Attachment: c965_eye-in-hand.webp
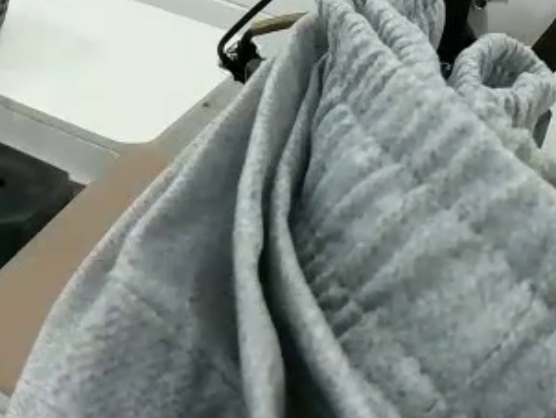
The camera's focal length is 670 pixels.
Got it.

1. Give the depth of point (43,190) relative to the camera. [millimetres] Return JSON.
{"value_mm": 1219}
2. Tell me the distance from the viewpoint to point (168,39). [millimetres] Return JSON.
{"value_mm": 1223}
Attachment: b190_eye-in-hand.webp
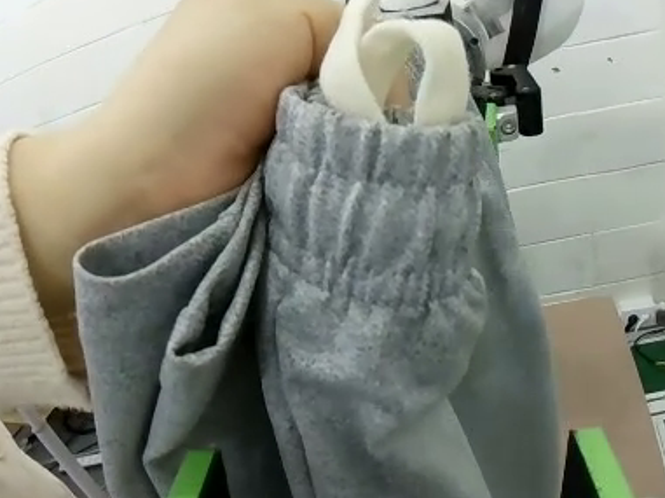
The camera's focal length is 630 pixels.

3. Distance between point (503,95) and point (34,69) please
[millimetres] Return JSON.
{"value_mm": 1948}
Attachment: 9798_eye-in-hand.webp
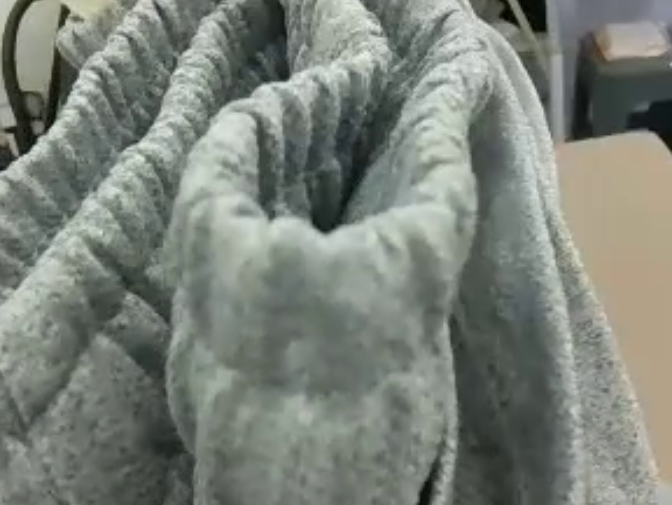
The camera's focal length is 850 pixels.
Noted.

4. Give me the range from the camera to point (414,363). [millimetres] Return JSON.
{"value_mm": 74}
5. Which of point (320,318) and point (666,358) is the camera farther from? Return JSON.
{"value": "point (666,358)"}
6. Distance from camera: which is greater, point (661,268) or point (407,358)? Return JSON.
{"value": "point (661,268)"}
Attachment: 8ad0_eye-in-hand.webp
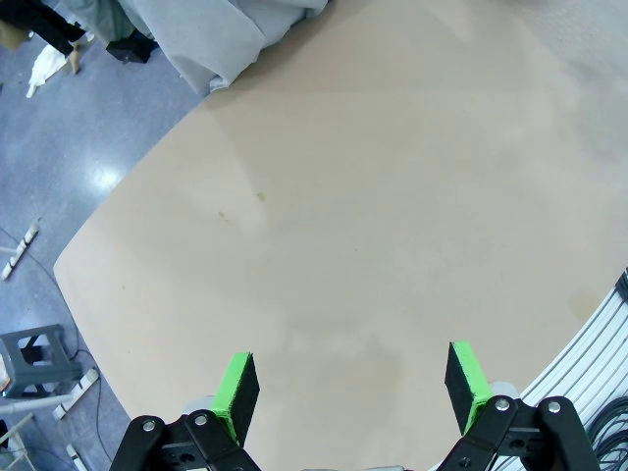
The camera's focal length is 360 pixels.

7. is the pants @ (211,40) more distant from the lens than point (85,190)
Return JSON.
{"value": false}
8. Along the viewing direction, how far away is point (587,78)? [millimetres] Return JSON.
{"value_mm": 370}
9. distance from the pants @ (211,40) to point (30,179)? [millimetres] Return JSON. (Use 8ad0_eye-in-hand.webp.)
{"value_mm": 2072}
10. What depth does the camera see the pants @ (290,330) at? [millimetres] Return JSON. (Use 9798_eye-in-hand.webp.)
{"value_mm": 73}
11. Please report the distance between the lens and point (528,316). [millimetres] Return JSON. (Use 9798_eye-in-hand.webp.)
{"value_mm": 85}
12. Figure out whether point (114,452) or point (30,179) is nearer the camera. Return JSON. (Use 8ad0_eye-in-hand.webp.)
{"value": "point (114,452)"}
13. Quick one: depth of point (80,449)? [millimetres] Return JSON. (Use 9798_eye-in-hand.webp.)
{"value_mm": 85}
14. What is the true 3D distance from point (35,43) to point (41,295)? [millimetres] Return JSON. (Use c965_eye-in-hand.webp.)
{"value_mm": 624}
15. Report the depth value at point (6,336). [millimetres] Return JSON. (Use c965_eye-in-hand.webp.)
{"value_mm": 528}
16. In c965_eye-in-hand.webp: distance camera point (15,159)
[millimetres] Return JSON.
{"value_mm": 1270}
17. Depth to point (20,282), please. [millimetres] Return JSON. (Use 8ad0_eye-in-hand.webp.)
{"value_mm": 1592}
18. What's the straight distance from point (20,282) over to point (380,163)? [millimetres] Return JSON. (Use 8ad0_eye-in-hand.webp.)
{"value_mm": 2201}
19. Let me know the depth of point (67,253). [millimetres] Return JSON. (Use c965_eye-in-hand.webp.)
{"value_mm": 649}
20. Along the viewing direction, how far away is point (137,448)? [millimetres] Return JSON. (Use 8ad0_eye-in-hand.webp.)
{"value_mm": 75}
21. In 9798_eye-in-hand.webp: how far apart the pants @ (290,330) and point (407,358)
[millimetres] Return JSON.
{"value_mm": 10}
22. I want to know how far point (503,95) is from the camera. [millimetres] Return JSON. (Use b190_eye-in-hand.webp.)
{"value_mm": 351}
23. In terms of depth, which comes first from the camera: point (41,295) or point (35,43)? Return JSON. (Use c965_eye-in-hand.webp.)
{"value": "point (41,295)"}
